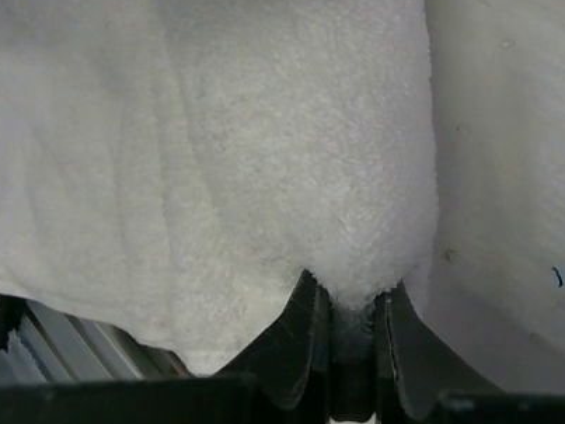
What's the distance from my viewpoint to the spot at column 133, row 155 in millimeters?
228

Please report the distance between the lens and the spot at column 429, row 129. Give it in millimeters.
142

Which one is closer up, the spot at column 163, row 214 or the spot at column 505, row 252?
spot at column 505, row 252

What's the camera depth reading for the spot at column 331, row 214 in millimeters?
136

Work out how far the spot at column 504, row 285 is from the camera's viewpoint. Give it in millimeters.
142

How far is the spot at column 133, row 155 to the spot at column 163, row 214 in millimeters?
33

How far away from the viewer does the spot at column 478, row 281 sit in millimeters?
147

